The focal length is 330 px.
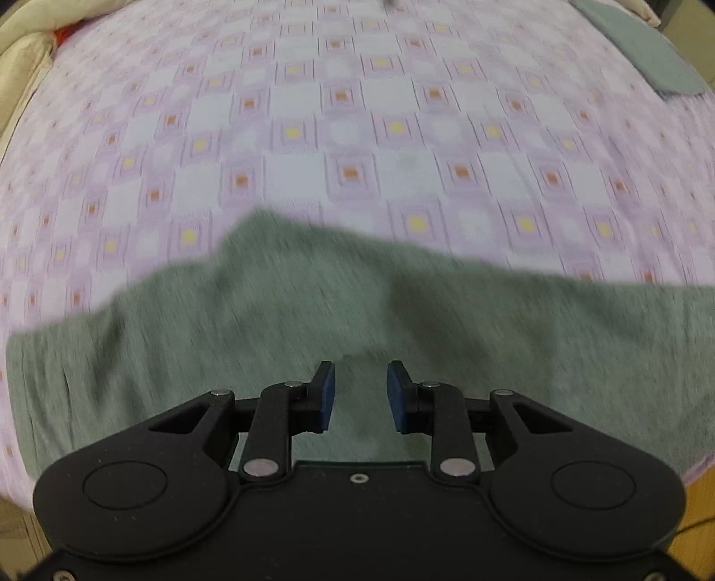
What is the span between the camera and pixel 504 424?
78 mm

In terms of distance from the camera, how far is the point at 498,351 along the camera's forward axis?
0.189m

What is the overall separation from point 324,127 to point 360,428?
0.206 m

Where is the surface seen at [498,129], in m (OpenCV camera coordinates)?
(0.106, -0.131, 0.223)

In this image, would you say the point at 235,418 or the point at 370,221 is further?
the point at 370,221

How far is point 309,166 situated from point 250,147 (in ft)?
0.162

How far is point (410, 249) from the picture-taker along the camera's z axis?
0.199 m

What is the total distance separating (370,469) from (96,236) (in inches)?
10.68

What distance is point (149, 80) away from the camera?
23.9cm

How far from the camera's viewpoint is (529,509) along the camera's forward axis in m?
0.045

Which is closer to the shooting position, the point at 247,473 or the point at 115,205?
the point at 247,473

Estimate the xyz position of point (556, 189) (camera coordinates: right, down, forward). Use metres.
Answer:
(0.147, -0.082, 0.215)

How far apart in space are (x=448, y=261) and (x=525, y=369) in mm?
85

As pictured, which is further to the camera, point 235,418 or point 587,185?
point 587,185

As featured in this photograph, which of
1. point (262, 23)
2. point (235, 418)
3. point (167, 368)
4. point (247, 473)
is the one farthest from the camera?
point (262, 23)

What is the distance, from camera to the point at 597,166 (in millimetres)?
224

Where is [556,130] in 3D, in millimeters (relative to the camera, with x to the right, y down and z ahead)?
(166, -143, 226)

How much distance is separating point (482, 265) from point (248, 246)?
0.143m

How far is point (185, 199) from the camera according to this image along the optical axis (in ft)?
0.672

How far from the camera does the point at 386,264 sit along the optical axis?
192mm

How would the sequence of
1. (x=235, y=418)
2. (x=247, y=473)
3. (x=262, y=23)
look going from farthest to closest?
(x=262, y=23) → (x=235, y=418) → (x=247, y=473)

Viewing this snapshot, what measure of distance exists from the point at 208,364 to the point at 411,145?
0.200 m

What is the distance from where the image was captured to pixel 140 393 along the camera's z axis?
180mm
